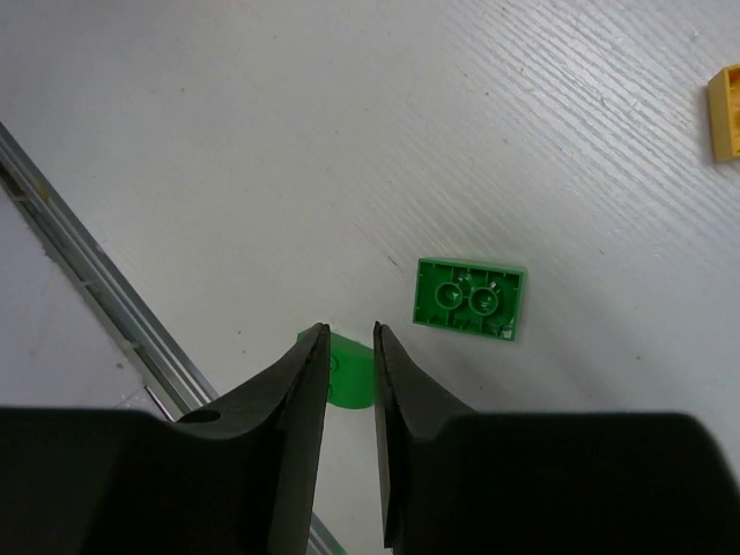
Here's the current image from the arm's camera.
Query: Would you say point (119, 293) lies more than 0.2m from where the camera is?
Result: yes
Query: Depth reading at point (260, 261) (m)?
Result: The distance between the lens and point (260, 261) is 0.275m.
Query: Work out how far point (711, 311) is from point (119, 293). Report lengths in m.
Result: The distance separating point (711, 311) and point (119, 293) is roughly 0.358m.
